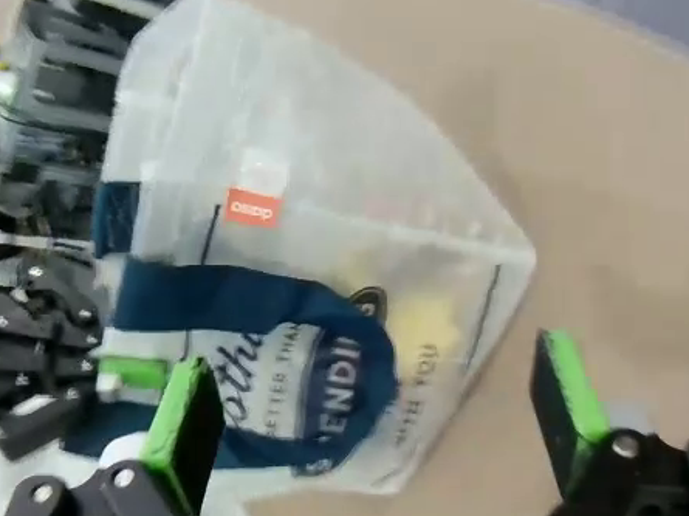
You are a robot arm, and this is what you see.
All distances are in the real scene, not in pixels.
**Pixel (686, 37) is how far from pixel (660, 495)?**
140.5 cm

**What is the depth value of pixel (65, 512)?**
8.9 cm

**How far does the camera sit from pixel (533, 462)?**
37.4 cm

**Is pixel (183, 457) farther from the camera than pixel (686, 37)? Reply YES or NO.**
NO

**Which is further off, pixel (304, 509) or pixel (682, 473)?**
pixel (304, 509)

**I need to know: is pixel (660, 495) over 6.2 cm from the camera? Reply YES or NO.**
YES

**Give the 3D distance separating pixel (304, 509) and pixel (183, 457).**
42.6 cm

